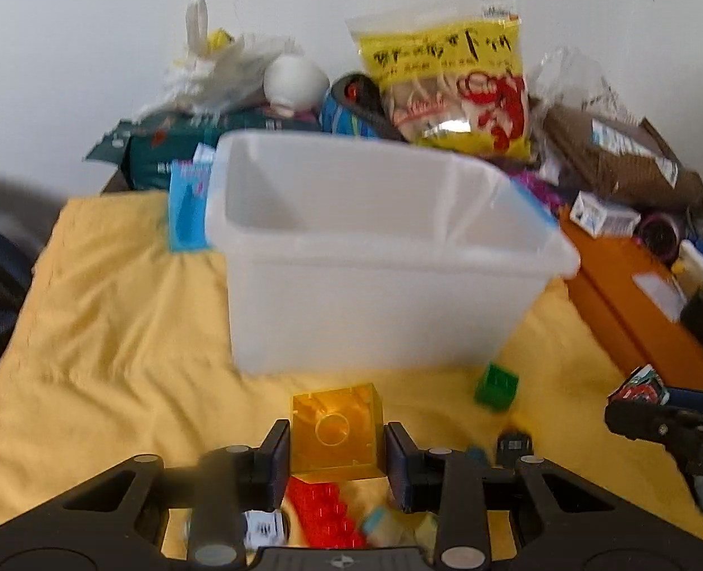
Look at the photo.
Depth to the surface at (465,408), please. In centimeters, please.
Somewhere near 33.7 cm.

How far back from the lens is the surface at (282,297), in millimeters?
Close to 270 mm.

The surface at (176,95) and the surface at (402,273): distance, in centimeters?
It's about 45.1 cm.

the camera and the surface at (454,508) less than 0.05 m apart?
No

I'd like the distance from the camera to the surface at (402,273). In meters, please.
I'd estimate 0.272 m.

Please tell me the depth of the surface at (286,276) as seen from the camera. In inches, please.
I'd estimate 10.1 in.

